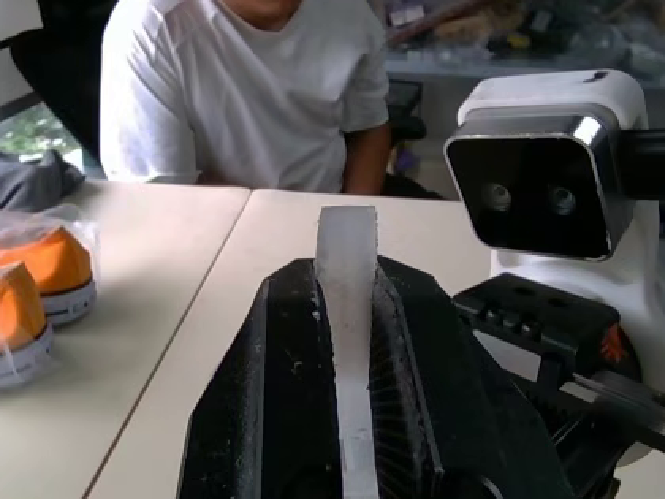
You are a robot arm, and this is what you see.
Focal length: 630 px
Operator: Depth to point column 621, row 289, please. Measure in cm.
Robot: 18.2 centimetres
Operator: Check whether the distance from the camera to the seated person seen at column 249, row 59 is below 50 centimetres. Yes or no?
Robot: no
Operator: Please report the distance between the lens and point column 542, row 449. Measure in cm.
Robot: 6.4 centimetres
